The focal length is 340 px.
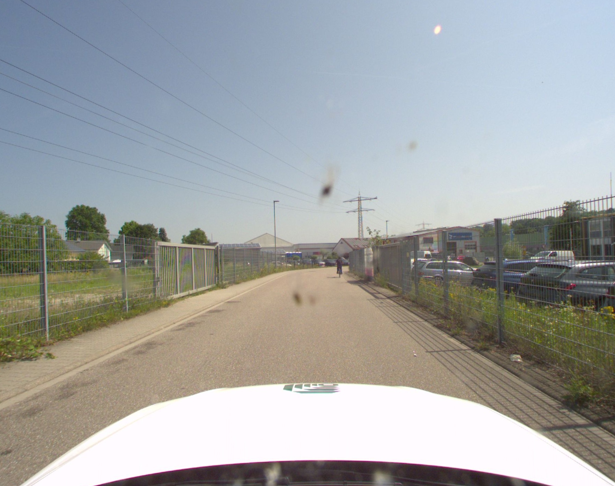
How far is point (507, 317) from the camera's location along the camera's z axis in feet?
19.3

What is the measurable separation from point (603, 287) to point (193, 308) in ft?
30.1

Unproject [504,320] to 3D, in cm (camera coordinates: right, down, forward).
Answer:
(324, 126, 550)

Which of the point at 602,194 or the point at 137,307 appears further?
the point at 137,307

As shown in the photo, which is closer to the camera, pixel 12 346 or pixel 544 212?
pixel 544 212

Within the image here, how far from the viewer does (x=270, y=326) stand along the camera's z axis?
24.3 feet

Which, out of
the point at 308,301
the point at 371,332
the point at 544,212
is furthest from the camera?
the point at 308,301

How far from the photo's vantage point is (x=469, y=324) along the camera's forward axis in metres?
6.66

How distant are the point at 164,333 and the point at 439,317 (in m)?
6.07

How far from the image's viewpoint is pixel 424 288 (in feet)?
32.7

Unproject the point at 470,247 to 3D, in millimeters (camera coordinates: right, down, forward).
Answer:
(3241, 85, 6700)

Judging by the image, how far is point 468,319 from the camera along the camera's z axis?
6.89 m

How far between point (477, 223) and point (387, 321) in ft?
9.73

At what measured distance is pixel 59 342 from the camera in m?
5.89

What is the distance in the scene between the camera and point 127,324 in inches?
297

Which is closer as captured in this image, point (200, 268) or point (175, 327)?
point (175, 327)

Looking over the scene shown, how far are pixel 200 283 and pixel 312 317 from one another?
7.87 meters

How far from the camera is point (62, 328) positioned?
630cm

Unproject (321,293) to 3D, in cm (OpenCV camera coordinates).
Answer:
(58, 209, 1393)

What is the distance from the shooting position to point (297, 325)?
747cm

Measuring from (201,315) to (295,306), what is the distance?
2889 mm

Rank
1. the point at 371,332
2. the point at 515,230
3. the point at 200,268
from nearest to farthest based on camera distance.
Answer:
the point at 515,230 < the point at 371,332 < the point at 200,268

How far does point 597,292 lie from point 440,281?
485cm
